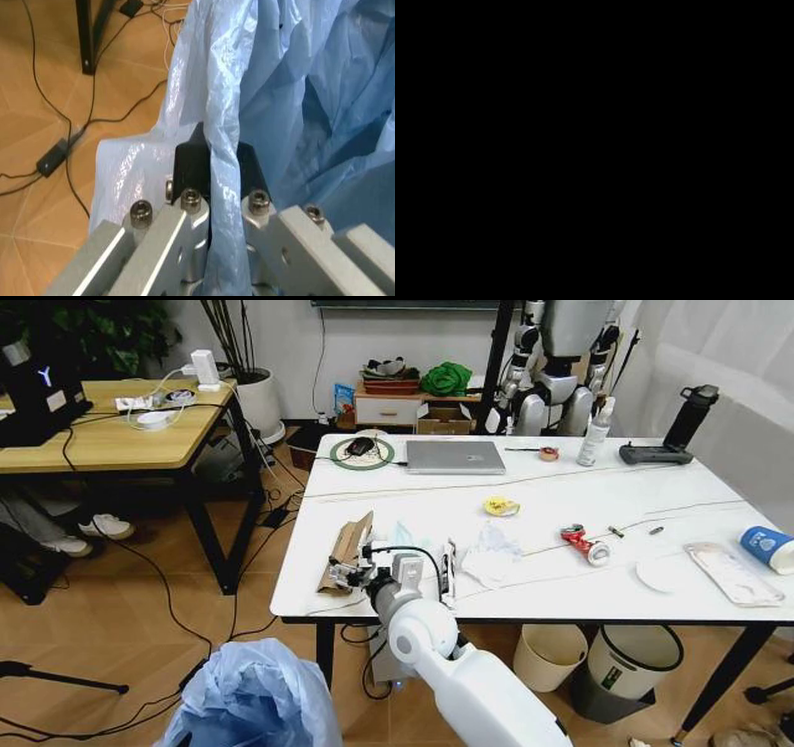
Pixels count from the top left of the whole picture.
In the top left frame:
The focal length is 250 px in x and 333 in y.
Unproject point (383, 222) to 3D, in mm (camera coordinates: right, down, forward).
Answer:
(134, 40, 181)

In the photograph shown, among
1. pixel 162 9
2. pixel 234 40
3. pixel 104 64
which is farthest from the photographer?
pixel 162 9

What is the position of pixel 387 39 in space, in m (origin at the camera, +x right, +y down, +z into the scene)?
(0.132, -0.056, 0.172)

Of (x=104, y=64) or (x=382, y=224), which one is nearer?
(x=382, y=224)

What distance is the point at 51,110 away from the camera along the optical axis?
1064 mm

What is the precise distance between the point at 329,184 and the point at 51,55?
4.557 ft

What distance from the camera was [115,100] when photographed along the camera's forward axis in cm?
117.3

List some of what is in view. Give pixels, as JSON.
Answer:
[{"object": "blue liner", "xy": [314, 76]}]

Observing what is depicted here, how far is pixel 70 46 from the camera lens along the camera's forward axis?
1286mm

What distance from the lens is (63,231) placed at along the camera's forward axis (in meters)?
0.84

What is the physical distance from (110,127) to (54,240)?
1.365 ft

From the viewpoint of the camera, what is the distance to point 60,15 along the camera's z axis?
1.40m

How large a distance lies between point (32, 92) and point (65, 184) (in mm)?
420

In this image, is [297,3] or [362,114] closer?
[297,3]

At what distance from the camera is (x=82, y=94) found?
45.17 inches

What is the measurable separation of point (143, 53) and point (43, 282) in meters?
0.98

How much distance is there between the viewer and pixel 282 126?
0.569ft

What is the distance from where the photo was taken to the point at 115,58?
132.1cm
